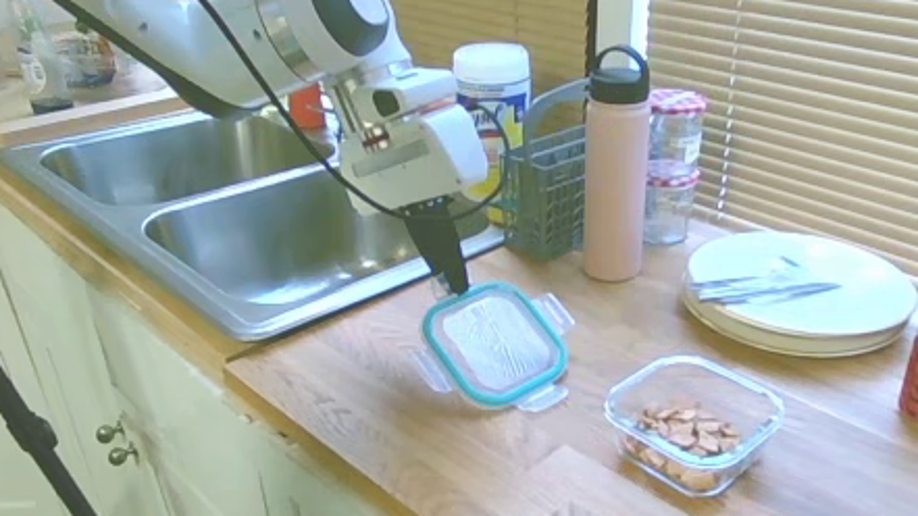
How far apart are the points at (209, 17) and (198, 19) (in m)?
0.009
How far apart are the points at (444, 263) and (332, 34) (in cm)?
25.0
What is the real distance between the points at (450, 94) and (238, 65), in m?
0.178
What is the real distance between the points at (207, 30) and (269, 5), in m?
0.059
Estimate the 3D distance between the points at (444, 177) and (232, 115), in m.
0.187
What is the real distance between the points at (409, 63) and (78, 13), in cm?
27.8
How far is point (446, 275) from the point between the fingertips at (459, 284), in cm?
1.8
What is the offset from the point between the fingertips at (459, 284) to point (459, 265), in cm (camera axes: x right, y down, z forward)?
0.1, -1.8, -1.2
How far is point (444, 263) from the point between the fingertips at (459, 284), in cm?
3.0
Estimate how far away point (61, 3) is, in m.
0.532
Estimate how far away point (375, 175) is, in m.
0.811
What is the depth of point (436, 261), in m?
0.817
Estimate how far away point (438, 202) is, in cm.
78.4
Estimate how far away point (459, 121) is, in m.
0.717
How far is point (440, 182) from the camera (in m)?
0.736
